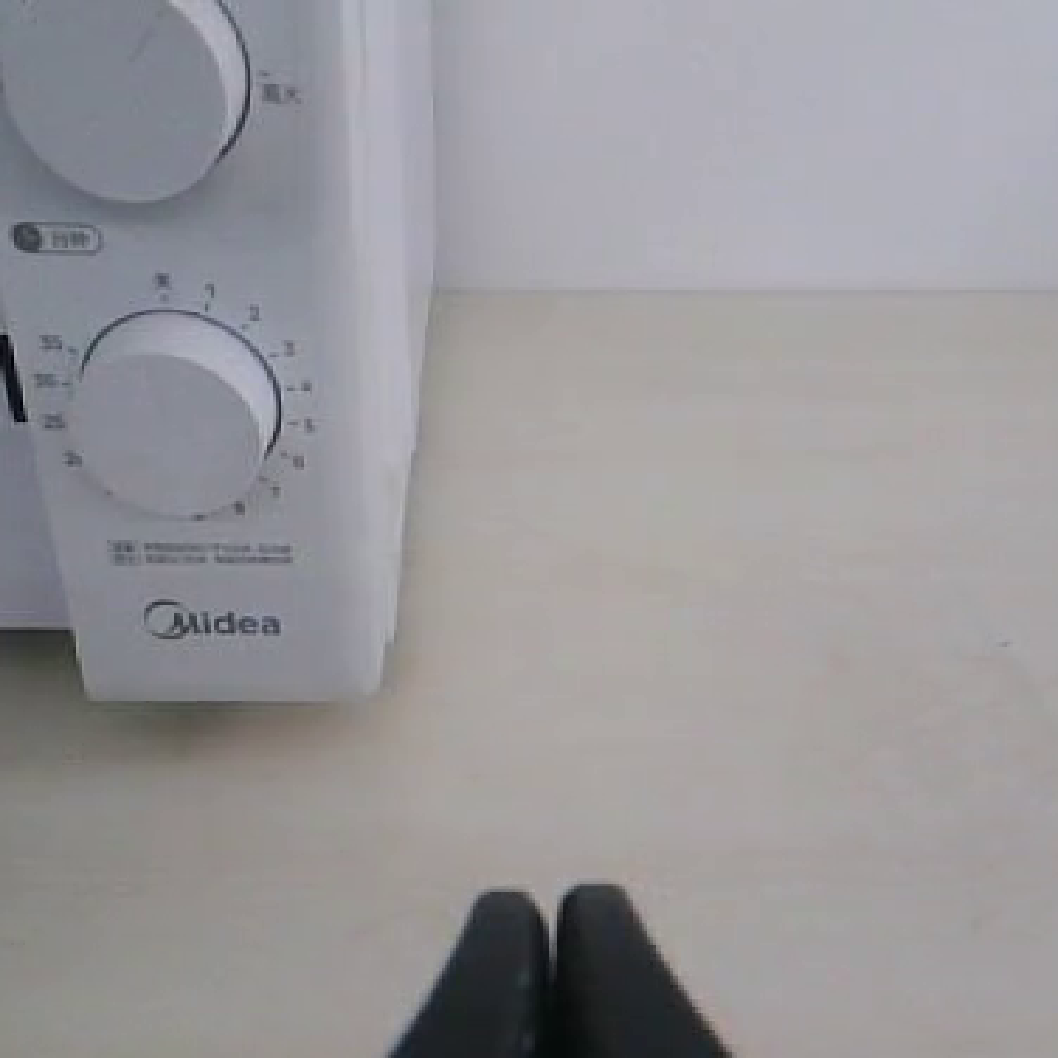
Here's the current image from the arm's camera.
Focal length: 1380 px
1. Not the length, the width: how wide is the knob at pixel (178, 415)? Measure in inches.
Probably around 1.7 in.
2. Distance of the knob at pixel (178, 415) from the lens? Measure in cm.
Estimated at 31.6 cm.
